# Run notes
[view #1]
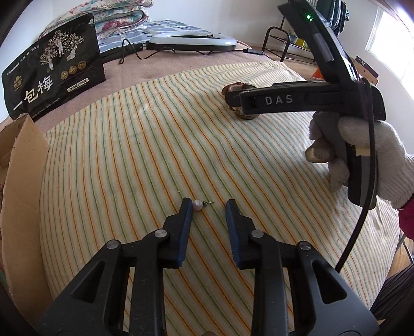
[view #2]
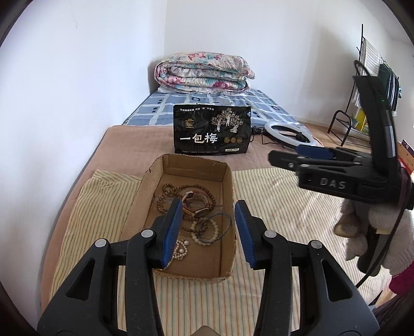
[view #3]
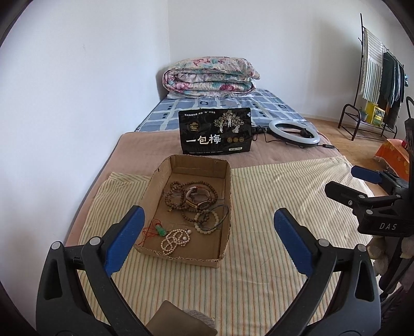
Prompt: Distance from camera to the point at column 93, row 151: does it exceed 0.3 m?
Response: Yep

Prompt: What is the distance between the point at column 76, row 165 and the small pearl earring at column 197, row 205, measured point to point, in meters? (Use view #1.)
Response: It comes to 0.136 m.

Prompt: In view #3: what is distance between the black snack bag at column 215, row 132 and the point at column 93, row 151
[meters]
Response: Close to 0.422 m.

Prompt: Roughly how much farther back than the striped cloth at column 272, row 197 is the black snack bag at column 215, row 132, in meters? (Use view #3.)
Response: The black snack bag at column 215, row 132 is farther by 0.127 m.

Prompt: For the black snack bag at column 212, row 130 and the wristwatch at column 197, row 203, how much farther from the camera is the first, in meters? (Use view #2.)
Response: 0.132 m.

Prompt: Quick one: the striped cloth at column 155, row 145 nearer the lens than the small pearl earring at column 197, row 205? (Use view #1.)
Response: Nope

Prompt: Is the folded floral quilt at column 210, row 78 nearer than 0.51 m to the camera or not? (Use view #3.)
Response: Nope

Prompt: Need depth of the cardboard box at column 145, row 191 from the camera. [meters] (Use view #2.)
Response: Estimated at 0.302 m.

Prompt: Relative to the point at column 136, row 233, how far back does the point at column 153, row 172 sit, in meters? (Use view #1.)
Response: That's about 0.031 m.

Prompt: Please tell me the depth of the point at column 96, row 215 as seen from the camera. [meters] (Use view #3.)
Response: Roughly 0.321 m from the viewpoint.

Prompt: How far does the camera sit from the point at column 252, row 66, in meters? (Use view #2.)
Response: That's 1.410 m.

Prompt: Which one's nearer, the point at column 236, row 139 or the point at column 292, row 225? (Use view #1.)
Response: It looks like the point at column 292, row 225 is nearer.

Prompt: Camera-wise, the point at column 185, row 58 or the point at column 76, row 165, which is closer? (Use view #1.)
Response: The point at column 76, row 165 is closest.

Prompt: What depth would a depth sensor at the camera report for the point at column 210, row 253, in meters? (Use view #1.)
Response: Its depth is about 0.106 m.

